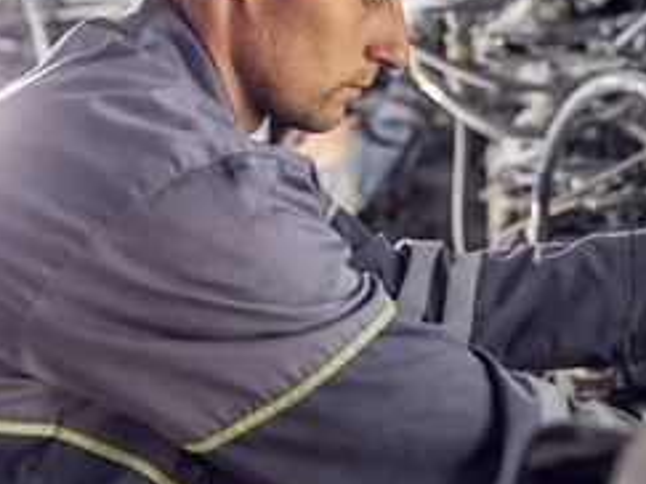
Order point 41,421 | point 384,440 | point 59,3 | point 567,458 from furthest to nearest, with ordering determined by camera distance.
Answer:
point 59,3
point 41,421
point 384,440
point 567,458

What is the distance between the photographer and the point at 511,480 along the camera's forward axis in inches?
34.7

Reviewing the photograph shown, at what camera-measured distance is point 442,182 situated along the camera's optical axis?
439cm

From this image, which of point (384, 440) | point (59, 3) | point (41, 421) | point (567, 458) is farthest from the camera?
point (59, 3)

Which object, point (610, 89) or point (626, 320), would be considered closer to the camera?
point (626, 320)

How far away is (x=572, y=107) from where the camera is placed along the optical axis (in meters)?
2.17

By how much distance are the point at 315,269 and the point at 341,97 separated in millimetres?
449

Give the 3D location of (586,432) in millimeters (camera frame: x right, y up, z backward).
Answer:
(168, -120, -787)

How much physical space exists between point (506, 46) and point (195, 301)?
233 cm

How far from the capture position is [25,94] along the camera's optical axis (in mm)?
1127

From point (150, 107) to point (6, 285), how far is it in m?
0.19

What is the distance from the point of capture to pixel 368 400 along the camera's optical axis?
36.7 inches

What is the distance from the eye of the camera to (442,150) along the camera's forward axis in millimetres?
4424

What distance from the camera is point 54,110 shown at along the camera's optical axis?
108 cm

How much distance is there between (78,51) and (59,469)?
0.41 m

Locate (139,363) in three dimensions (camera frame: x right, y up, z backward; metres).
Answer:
(-0.15, -0.10, -0.99)

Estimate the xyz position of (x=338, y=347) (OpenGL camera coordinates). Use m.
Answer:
(0.01, -0.08, -0.95)

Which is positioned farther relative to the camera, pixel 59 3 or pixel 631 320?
pixel 59 3

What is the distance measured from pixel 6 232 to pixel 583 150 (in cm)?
217

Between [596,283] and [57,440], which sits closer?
[57,440]

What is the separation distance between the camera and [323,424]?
37.1 inches

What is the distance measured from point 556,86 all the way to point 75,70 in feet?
6.73

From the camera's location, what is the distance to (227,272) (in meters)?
0.96
